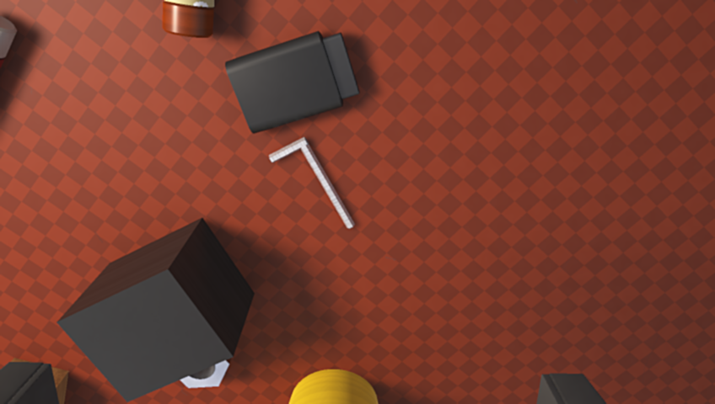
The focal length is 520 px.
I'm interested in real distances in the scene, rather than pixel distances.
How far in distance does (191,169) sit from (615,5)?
18.1cm

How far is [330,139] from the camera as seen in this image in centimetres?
21.7

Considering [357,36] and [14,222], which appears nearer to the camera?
[357,36]

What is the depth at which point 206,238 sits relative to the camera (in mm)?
225

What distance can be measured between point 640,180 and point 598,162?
2.1 cm

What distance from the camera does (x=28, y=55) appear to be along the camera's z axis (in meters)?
0.203

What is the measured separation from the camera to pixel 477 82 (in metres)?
0.207

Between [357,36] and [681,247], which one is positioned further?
[681,247]

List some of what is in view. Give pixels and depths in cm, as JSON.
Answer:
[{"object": "block", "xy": [162, 311], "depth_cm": 19.6}, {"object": "plug", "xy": [292, 80], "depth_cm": 19.7}, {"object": "hex key", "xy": [319, 173], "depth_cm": 21.9}]

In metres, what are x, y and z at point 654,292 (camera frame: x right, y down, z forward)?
(0.141, 0.043, 0.245)

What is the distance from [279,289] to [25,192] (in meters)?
0.119

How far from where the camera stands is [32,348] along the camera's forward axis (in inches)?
10.19

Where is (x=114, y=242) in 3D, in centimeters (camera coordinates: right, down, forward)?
(-11.1, 1.9, 23.6)

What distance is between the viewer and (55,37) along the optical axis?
201mm

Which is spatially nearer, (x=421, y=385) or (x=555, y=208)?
(x=555, y=208)

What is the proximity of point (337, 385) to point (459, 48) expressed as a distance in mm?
165

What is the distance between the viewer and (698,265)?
0.240 metres

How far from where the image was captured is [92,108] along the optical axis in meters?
0.212
